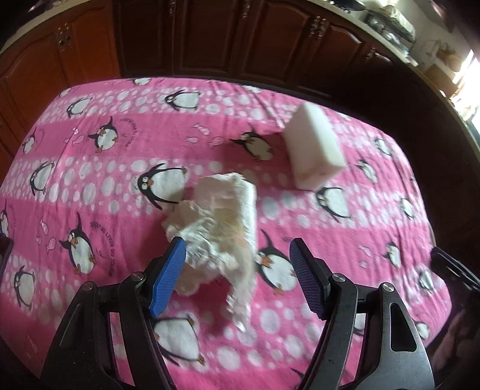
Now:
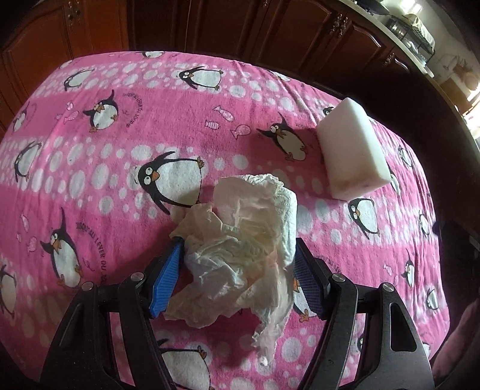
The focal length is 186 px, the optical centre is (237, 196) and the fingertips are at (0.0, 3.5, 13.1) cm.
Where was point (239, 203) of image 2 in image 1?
[213, 196]
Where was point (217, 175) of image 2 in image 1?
[197, 178]
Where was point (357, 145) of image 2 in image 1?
[312, 141]
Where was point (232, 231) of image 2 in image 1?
[208, 214]
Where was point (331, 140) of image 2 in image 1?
[293, 140]
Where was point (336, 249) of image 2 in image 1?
[304, 231]
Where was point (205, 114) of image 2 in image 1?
[187, 131]
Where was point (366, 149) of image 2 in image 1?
[319, 143]
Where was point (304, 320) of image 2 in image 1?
[279, 293]
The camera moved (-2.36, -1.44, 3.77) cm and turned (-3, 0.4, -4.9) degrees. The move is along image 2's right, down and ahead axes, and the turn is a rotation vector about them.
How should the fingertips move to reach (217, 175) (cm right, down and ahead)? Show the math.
In image 1: (197, 178)
Lens distortion: small
Without the rotation = (197, 178) rotated by (3, -0.4, 4.9) degrees = (197, 165)
Disparity in x = 197 − 217 = -20 px
Pixels from centre = 197 − 237 = -40 px
Depth = (focal length × move right − pixels from centre × move ahead) / disparity = (186 × (-2.36) − (-40) × 3.77) / (-20) = (-438.96 − (-150.8)) / (-20) = -288.16 / (-20) = 14.4 cm
Right of the camera = (x − centre x) × depth / focal length = (217 − 237) × 14.4 / 186 = -1.5 cm
Down from the camera = (y − centre y) × depth / focal length = (175 − 196) × 14.4 / 186 = -1.6 cm
From the fingertips = (right, down, depth) − fingertips = (-1.5, -1.6, 14.4) − (0.0, 3.5, 13.1) = (-1.5, -5.1, 1.3) cm
If I closed now, would that point be between the fingertips? no
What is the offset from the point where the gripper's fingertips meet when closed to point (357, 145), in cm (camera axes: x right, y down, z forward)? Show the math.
In image 1: (312, 141)
Lens distortion: too large to triangulate
Estimated depth ≈ 12.9 cm
Right of the camera ≈ 10.1 cm
Down from the camera ≈ -4.4 cm
From the fingertips = (right, down, depth) − fingertips = (10.1, -4.4, 12.9) − (0.0, 3.5, 13.1) = (10.1, -7.9, -0.2) cm
If I closed now, would that point be between the fingertips? no
